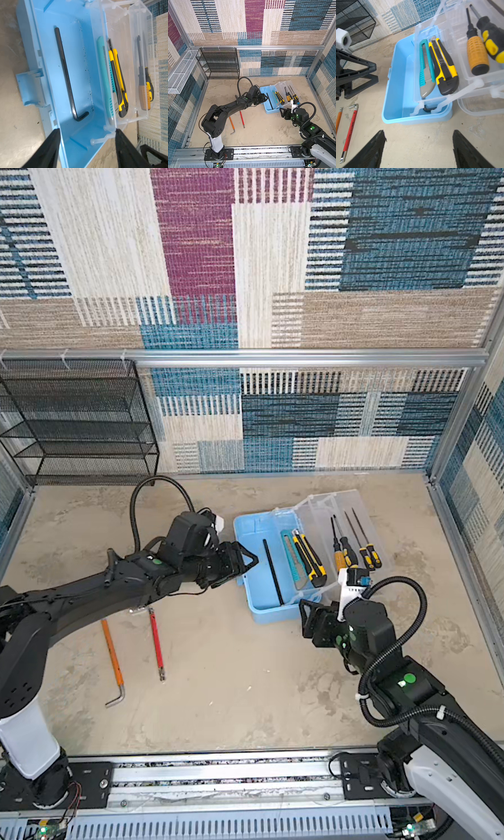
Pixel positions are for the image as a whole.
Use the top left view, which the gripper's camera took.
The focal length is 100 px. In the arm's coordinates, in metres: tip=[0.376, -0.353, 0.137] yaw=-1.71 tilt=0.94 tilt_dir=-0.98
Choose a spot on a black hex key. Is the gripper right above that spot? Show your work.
Black hex key: at (65, 73)
Where the gripper would land: (39, 114)
Gap right in the picture ≈ 0.048 m
Gap up in the picture ≈ 0.074 m
Picture right, in the arm's axes = (cos(yaw), sin(yaw)) = (cos(-1.71), sin(-1.71)) = (-0.139, -0.990)
Picture up, in the arm's axes = (-sin(yaw), cos(yaw)) = (0.990, -0.139)
Move = gap right * picture right + gap up * picture up = 0.048 * (-0.139, -0.990) + 0.074 * (0.990, -0.139) = (0.067, -0.058) m
Target = tip + move = (0.376, -0.353) + (0.067, -0.058) = (0.443, -0.411) m
Length of the move = sqrt(0.067^2 + (-0.058)^2) = 0.089 m
Lined up (within 0.02 m)? 0.089 >= 0.02, so no
